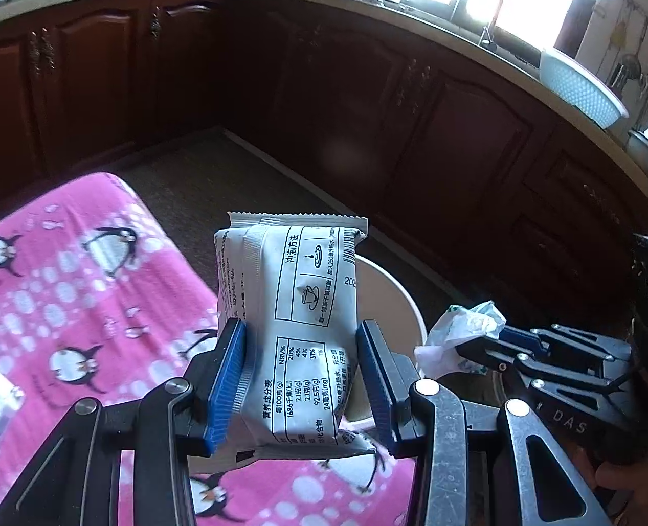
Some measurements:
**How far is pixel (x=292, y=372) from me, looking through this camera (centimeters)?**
About 10.3 cm from the camera.

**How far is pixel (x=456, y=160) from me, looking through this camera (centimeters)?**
About 86.1 cm from the camera.

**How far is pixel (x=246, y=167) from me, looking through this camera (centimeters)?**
About 133.2 cm from the camera.

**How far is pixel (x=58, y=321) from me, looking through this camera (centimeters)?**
About 20.0 cm from the camera.

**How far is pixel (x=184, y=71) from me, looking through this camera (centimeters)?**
About 102.4 cm from the camera.

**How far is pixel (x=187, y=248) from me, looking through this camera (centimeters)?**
About 98.5 cm from the camera.

